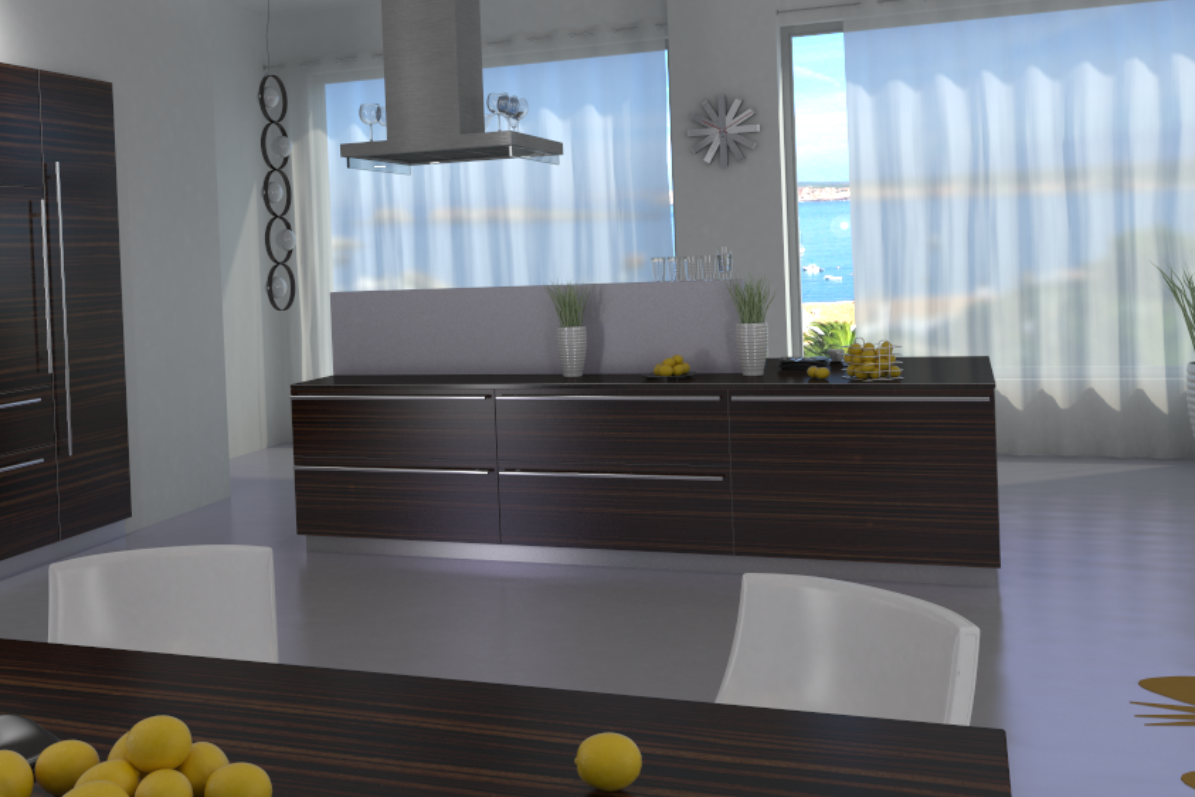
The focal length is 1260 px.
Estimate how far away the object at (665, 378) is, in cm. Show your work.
Opposite edges: (643, 377), (693, 377)
Actual span ≈ 23.6 cm
Apparent span = 693 - 643 = 50 px
Depth = focal length * actual span / apparent span = 1260 * 23.6 / 50 = 594.7 cm
